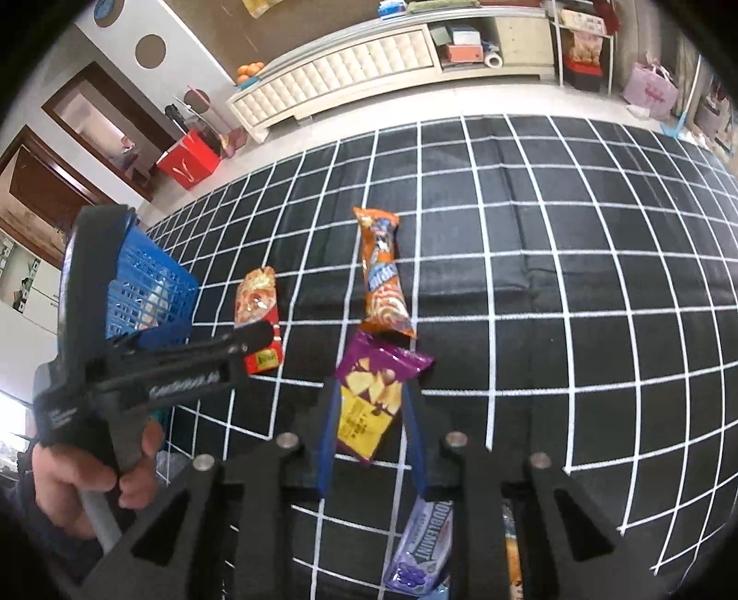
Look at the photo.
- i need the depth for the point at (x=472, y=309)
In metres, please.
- 0.178 metres
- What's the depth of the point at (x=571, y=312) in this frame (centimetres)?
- 15.1 centimetres
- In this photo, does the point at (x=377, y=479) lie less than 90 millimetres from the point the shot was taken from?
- no
